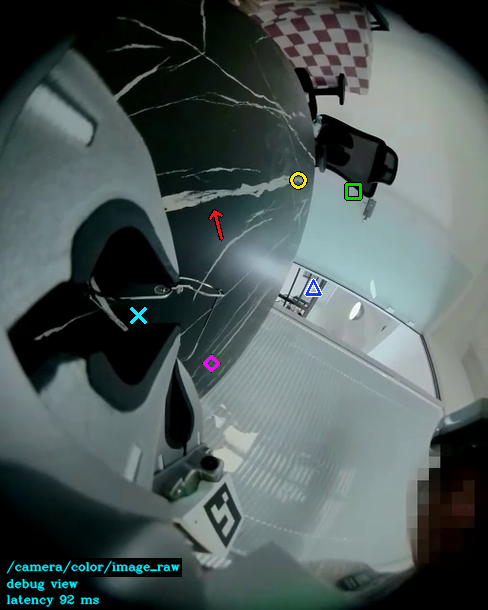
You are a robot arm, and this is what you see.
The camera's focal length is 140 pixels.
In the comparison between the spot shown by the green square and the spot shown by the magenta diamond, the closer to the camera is the spot shown by the magenta diamond.
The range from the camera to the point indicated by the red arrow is 14 cm.
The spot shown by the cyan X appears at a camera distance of 12 cm.
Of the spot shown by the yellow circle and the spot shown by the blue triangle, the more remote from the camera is the spot shown by the blue triangle.
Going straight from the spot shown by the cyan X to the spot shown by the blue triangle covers 220 cm.
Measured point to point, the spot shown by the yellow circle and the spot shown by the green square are 135 cm apart.
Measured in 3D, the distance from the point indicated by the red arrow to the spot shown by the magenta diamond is 33 cm.
